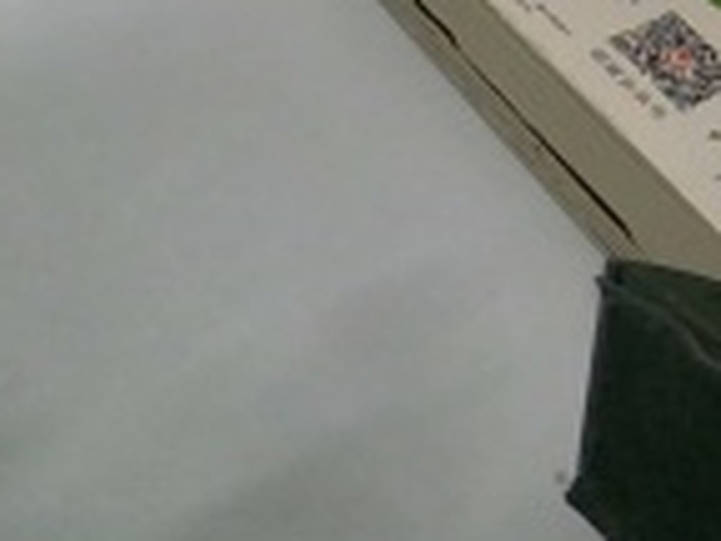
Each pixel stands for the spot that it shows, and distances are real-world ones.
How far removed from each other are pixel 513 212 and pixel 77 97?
64 millimetres

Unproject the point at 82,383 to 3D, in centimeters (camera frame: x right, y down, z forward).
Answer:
(-3.2, 1.3, 12.3)

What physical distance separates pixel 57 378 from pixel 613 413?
6.2cm

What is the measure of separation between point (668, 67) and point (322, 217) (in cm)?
5.9

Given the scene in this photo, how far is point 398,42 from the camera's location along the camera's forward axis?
17.3 centimetres

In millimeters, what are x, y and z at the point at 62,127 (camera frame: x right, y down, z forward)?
(-40, -19, 141)

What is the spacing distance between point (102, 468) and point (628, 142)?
8.7 cm

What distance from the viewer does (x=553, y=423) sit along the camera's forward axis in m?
0.144

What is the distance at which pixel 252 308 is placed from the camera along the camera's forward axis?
0.137 m

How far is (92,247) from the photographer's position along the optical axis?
0.133 m

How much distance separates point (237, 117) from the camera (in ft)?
0.503

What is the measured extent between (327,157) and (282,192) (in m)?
0.010

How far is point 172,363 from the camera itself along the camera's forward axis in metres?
0.129

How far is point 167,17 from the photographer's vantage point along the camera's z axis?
6.24 inches

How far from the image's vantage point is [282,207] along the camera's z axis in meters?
0.147

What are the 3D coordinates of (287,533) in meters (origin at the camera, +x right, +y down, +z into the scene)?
(-0.009, 0.030, 0.123)

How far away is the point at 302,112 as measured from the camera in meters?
0.158
